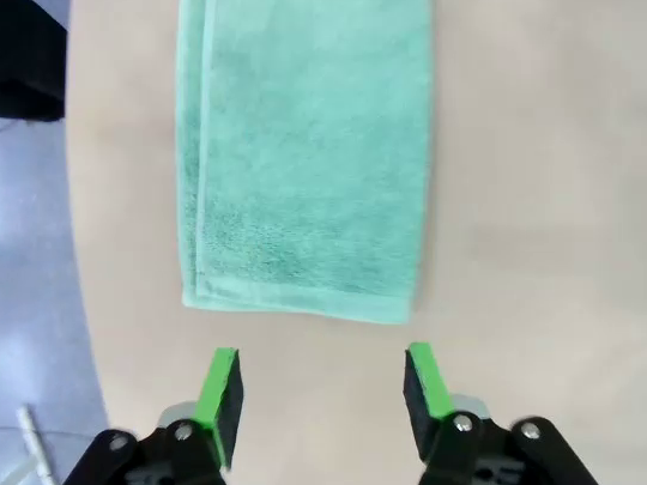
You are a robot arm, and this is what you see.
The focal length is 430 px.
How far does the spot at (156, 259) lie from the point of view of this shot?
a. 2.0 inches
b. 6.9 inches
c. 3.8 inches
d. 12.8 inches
d

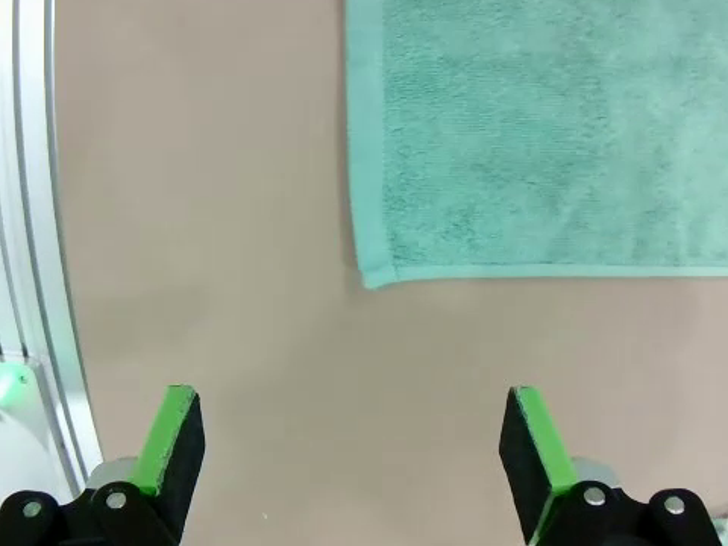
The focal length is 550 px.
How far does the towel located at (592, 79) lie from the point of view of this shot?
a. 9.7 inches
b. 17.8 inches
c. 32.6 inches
a

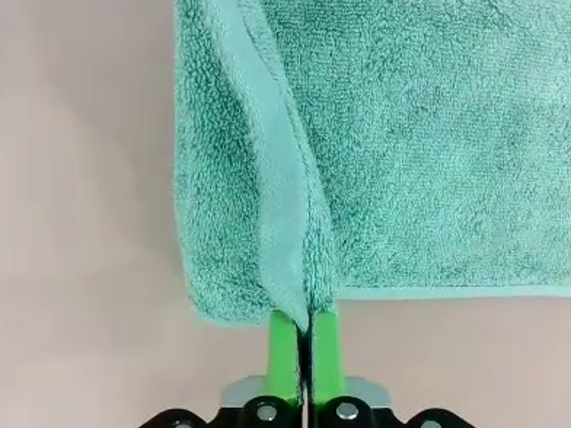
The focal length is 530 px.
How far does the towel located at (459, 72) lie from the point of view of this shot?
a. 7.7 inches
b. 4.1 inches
a

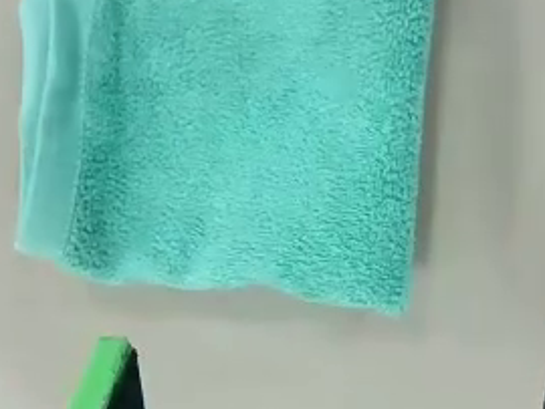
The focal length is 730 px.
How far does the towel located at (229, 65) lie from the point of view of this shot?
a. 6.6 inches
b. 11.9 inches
b

